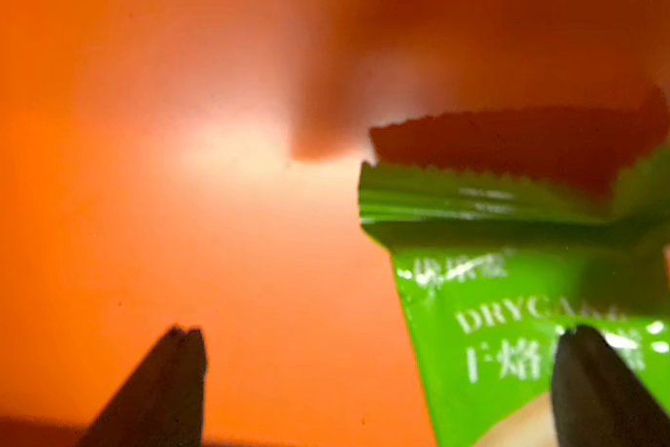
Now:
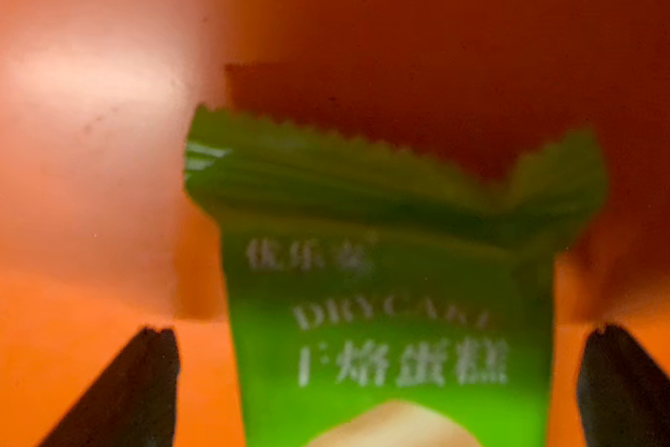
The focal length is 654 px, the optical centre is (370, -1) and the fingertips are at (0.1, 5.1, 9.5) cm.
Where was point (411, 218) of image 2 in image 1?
[538, 232]
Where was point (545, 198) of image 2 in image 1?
[645, 207]
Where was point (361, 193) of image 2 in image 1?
[494, 218]
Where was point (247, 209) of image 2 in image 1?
[408, 237]
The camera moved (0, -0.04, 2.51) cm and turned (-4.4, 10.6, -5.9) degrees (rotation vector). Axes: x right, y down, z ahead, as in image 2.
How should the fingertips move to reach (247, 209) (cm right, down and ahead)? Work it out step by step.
Match in image 1: (408, 237)
Lens distortion: small, but non-square pixels can throw off triangulation
Estimated depth ~ 8.3 cm
Right of the camera ~ -1.6 cm
Down from the camera ~ 2.5 cm
From the fingertips = (right, down, depth) - fingertips = (-1.6, 2.5, 8.3) - (0.1, 5.1, 9.5) = (-1.7, -2.6, -1.2) cm
Would closing now pinch that exact spot? no
